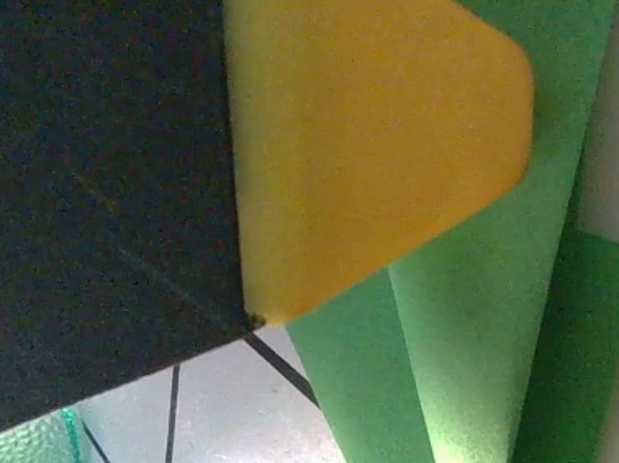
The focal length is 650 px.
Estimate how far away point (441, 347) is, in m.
0.100
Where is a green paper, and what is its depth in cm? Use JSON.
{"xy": [590, 305], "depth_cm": 8.7}
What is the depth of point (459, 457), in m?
0.105
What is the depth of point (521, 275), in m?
0.088
